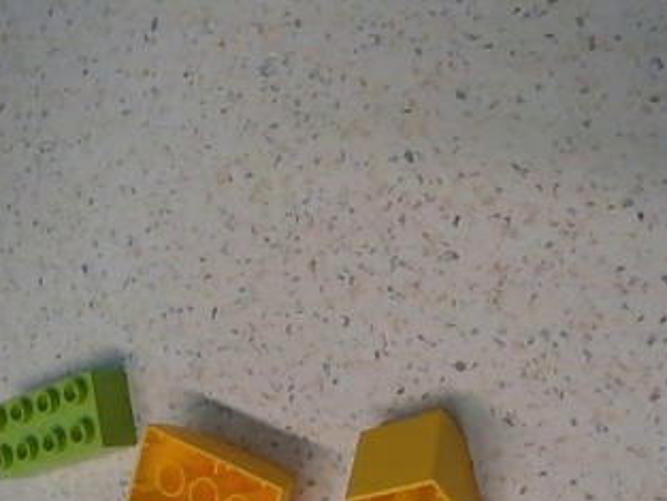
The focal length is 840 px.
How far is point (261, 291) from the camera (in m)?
0.31
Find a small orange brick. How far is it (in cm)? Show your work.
Position in the image: (414, 480)
Opposite edges: (348, 500), (474, 469)
Size in pixels = √((474 − 348)² + (500 − 469)²) = 130 px
Real size ≈ 4.2 cm
Depth = focal length × real size / size in pixels = 840 × 4.2 / 130 = 27.1 cm
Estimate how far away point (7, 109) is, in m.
0.38
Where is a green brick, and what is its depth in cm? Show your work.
Position in the image: (60, 423)
Opposite edges: (47, 385), (71, 462)
Size in pixels = √((71 − 47)² + (462 − 385)²) = 81 px
Real size ≈ 3.2 cm
Depth = focal length × real size / size in pixels = 840 × 3.2 / 81 = 33.2 cm
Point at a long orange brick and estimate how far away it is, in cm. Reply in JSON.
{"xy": [209, 499], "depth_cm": 29.4}
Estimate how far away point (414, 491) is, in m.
0.26
